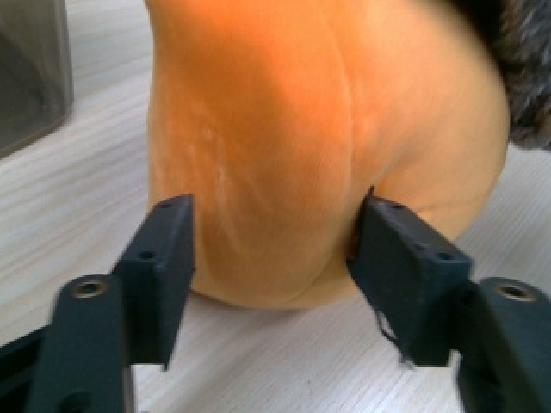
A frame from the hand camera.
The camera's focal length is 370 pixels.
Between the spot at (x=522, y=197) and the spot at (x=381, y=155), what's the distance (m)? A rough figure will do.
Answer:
0.19
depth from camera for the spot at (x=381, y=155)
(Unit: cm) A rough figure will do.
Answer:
11
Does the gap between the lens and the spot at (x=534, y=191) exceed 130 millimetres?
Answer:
yes
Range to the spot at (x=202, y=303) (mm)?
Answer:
153
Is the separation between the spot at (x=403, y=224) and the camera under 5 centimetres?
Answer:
no
